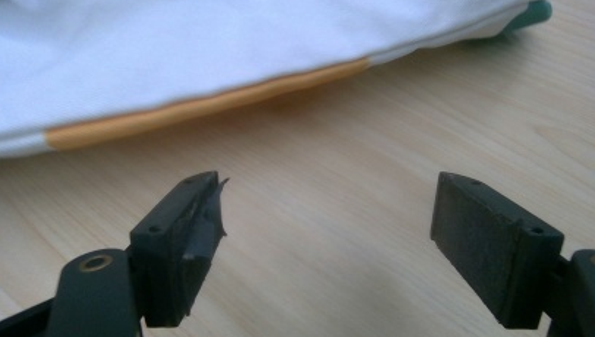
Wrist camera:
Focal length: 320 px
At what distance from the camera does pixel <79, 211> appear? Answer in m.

0.142

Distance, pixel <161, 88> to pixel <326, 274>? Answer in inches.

4.4

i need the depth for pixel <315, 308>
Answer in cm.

12.4

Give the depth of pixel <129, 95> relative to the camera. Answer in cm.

14.7

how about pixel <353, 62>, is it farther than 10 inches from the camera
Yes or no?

No

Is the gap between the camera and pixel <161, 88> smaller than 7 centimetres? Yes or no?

No

